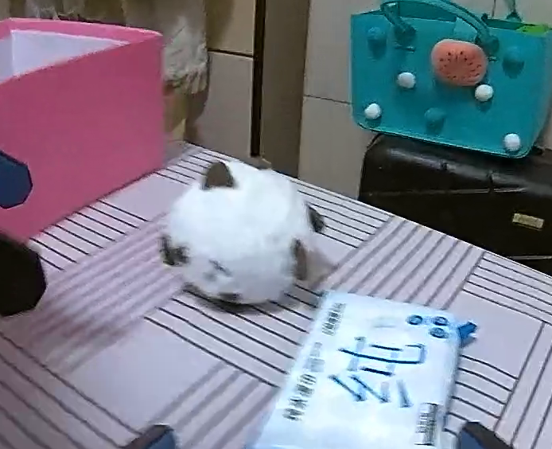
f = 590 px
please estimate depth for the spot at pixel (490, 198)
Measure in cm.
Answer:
85.3 centimeters.
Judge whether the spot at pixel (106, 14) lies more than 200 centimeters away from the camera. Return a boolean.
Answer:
False
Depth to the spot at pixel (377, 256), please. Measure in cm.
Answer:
37.0 centimeters.
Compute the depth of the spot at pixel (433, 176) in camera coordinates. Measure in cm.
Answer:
88.4 centimeters.
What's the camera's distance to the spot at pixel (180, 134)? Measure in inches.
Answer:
52.1 inches.
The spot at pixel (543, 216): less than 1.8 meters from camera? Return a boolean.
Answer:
True
